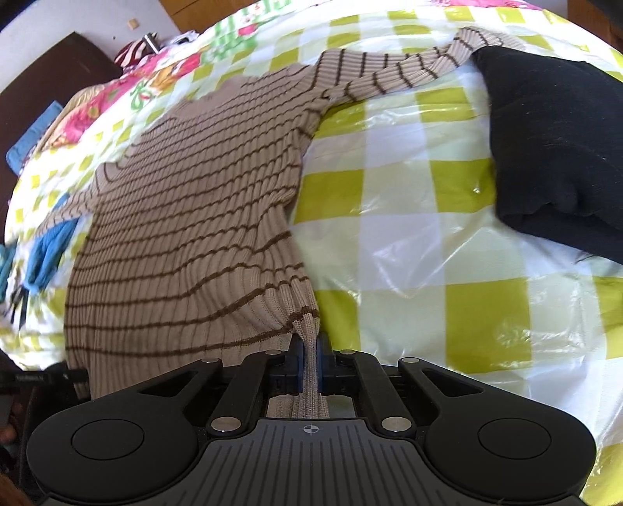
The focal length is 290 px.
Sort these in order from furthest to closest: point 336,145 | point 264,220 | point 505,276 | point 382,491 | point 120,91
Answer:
1. point 120,91
2. point 336,145
3. point 264,220
4. point 505,276
5. point 382,491

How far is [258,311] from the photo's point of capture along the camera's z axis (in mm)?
185

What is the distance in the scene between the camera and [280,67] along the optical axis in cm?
40.3

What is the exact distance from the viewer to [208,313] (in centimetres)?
22.1

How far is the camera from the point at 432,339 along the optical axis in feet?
0.522

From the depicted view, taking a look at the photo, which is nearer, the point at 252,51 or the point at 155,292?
the point at 155,292

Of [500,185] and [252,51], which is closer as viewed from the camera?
[500,185]

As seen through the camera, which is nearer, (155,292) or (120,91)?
(155,292)

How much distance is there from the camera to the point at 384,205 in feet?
0.681

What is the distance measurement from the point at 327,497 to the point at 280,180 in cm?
24.3

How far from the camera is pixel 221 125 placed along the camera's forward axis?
1.187 feet

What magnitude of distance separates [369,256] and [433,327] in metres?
0.064

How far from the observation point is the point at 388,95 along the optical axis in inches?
10.50

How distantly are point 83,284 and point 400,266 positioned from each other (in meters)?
0.385

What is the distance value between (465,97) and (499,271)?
201 mm

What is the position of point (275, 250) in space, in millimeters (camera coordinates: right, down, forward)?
(-28, -14, 214)

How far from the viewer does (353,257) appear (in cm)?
19.6

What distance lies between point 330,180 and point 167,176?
0.818 ft

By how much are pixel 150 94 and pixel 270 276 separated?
0.782 m

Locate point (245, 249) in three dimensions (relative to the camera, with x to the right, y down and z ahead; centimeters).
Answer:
(-5.5, -1.6, 22.9)

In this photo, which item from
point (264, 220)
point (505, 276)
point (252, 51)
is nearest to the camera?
point (505, 276)

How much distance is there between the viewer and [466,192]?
19.0 cm

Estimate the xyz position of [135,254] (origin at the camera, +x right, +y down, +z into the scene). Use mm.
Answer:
(-204, -17, 290)
